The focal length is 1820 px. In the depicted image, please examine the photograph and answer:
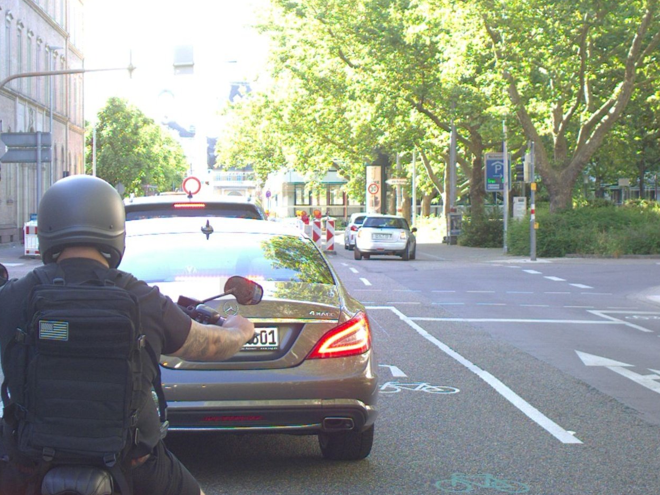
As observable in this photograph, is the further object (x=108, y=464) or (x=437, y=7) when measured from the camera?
(x=437, y=7)

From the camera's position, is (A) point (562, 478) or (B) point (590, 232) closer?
(A) point (562, 478)

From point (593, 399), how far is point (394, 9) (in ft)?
185

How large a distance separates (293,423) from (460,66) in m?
50.6

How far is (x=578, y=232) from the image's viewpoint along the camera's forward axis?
55.4m

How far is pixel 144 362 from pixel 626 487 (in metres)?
5.54

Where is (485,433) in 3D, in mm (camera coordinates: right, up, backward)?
(1039, -1238, -12257)

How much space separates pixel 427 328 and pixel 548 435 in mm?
10579

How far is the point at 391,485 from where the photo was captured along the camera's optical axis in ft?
32.8

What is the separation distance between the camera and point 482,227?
71.6 meters

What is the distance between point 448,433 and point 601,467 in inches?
66.1

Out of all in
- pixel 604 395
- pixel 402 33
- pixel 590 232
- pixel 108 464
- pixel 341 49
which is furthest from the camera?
pixel 341 49

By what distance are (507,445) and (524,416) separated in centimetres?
161

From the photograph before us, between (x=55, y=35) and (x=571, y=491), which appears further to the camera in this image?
(x=55, y=35)

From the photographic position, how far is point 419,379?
16.0m

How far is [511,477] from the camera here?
410 inches

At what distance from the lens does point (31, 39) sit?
7056 cm

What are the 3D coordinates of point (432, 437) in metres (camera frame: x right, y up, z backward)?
(0.67, -1.24, -12.02)

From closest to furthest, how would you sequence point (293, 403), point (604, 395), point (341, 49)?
1. point (293, 403)
2. point (604, 395)
3. point (341, 49)

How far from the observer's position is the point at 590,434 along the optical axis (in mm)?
12370

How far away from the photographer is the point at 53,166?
77.0 m

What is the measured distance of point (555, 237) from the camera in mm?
55832

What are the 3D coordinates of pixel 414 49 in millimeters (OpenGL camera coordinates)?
(3253, 7607, -70739)
